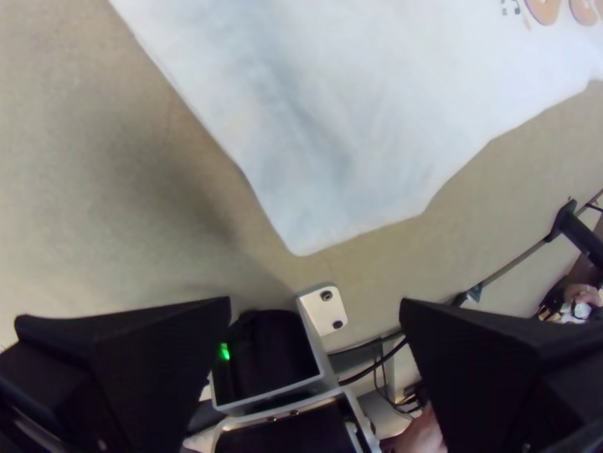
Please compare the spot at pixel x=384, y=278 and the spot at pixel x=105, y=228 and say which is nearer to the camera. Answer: spot at pixel x=105, y=228
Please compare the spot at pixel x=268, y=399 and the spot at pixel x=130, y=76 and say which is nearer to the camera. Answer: spot at pixel x=130, y=76
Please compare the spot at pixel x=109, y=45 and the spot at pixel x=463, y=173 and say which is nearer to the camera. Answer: spot at pixel x=109, y=45
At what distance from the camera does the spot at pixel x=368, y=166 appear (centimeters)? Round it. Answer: 13
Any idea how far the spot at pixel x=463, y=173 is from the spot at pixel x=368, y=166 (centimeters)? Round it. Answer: 7
